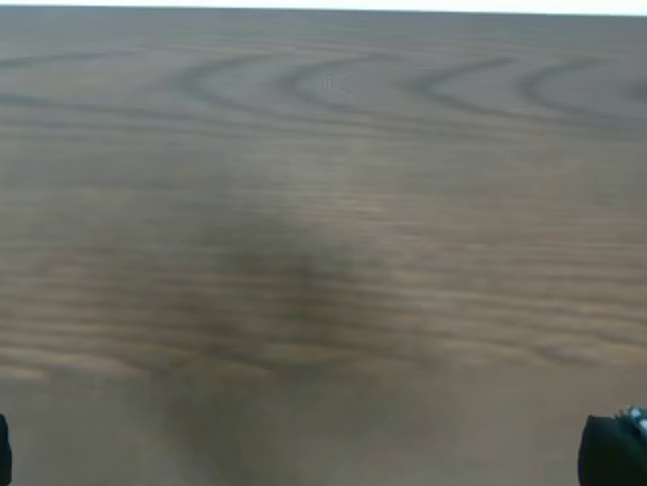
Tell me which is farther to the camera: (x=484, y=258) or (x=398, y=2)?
(x=398, y=2)

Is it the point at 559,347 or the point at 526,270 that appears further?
the point at 526,270

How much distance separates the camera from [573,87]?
1.816 ft

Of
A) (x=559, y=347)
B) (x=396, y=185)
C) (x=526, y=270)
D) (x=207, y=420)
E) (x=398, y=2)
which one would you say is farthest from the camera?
(x=398, y=2)

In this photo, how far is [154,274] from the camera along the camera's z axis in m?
0.418

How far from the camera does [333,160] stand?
485mm

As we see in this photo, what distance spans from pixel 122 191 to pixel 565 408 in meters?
0.325

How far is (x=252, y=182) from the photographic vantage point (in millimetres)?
468

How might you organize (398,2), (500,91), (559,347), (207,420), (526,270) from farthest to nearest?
(398,2) → (500,91) → (526,270) → (559,347) → (207,420)

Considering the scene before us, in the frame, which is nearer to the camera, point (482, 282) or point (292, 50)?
point (482, 282)

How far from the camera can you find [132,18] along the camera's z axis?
21.77 inches

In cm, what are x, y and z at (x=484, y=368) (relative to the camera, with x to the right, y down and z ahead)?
(10.0, 7.8, 40.4)

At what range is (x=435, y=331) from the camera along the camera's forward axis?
16.33 inches

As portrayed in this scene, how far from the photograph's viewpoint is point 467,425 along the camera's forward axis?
38.4 cm

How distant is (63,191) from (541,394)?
0.347 metres

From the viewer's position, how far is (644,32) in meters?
0.605

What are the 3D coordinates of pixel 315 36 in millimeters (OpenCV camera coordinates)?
(-7, -183, 560)

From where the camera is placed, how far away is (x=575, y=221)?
0.474 meters

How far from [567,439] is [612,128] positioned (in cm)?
27.3

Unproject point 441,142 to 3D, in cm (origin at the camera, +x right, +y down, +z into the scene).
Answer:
(9.2, -7.9, 50.5)

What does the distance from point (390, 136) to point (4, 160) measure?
0.291m

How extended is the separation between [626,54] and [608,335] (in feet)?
0.972

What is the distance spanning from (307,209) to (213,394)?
149 millimetres
